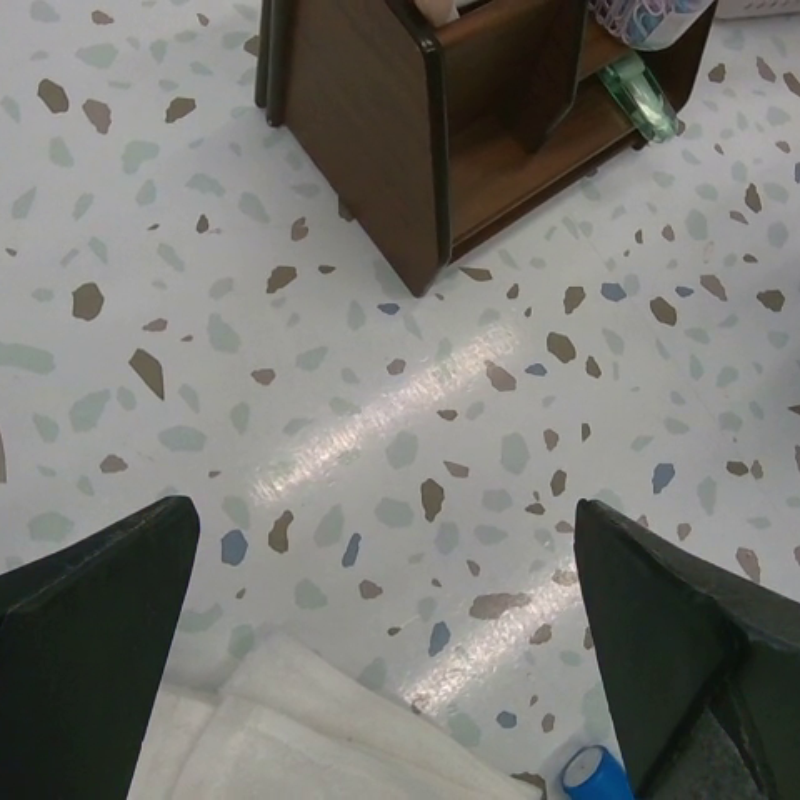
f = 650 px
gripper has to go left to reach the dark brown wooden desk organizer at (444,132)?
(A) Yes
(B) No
(B)
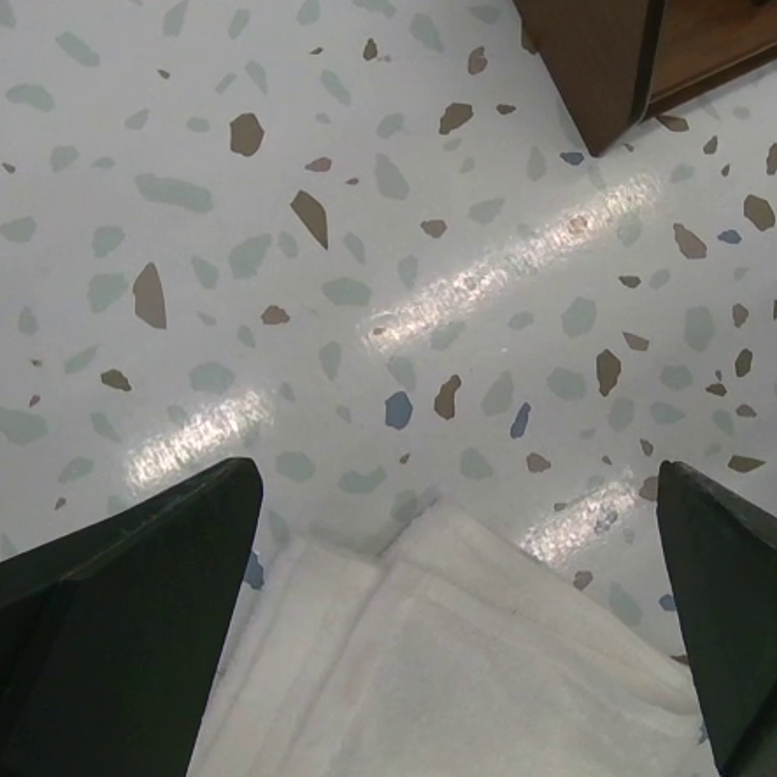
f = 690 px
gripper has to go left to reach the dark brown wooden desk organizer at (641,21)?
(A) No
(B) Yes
(A)
